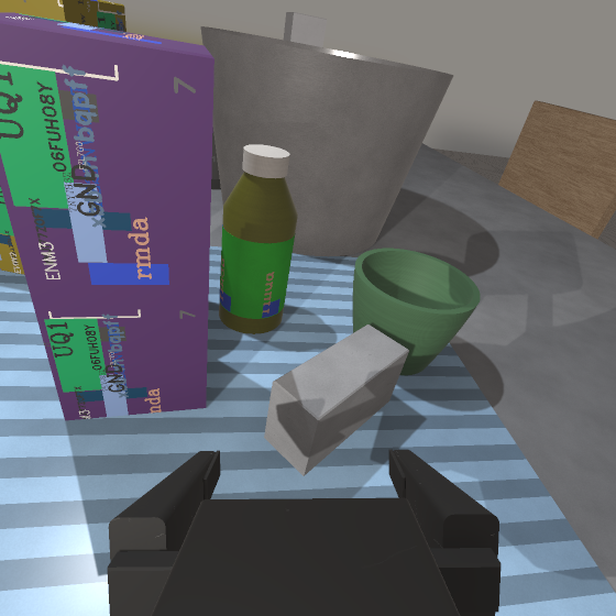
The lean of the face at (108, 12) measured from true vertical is 0°.
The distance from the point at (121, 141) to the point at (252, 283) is 15 cm.
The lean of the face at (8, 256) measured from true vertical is 0°.
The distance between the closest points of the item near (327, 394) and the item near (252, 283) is 7 cm.
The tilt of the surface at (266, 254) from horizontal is 90°.
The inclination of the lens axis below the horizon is 34°.
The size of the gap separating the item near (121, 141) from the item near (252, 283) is 3 cm.
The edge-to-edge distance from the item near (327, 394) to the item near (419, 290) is 1 cm.
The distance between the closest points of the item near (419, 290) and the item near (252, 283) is 5 cm.
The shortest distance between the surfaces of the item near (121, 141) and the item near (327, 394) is 4 cm.
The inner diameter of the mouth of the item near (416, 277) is 8 cm.
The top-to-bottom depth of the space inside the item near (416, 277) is 6 cm.
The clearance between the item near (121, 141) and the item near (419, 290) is 10 cm.
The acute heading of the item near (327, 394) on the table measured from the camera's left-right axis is 47°.
